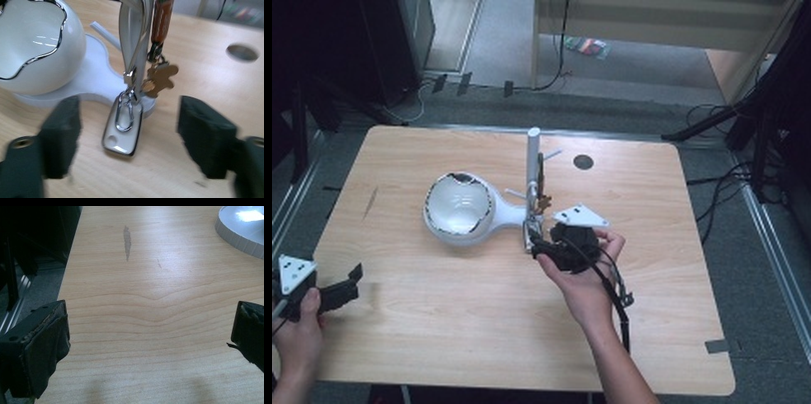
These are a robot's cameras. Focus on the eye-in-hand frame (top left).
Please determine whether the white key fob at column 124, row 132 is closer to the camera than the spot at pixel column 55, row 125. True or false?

false

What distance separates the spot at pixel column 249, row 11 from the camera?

about 173.1 centimeters

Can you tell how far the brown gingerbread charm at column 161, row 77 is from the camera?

about 20.6 centimeters

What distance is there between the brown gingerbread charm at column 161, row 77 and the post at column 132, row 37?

about 6.2 centimeters

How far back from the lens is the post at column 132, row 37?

about 16.4 centimeters

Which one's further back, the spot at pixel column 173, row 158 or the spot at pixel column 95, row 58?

the spot at pixel column 95, row 58

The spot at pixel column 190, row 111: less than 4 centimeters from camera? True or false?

false

